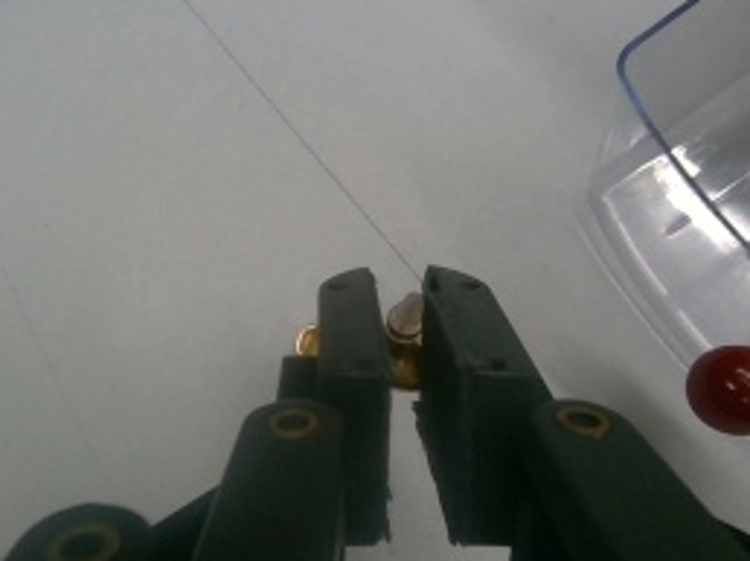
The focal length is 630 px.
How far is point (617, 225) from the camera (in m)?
0.172
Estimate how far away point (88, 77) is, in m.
0.205
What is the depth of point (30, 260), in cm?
17.5
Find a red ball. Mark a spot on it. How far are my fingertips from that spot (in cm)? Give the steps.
Where the fingertips would meet: at (392, 323), depth ~ 11.2 cm
Red ball: at (739, 390), depth ~ 11.7 cm
Forward = object depth - fingertip depth = 11.7 - 11.2 = 0.5 cm
Right of the fingertips ~ 6.5 cm
Down from the fingertips ~ 1.3 cm
Straight-line distance = sqrt(forward**2 + right**2 + down**2) = sqrt(0.5**2 + 6.5**2 + 1.3**2) = 6.6 cm
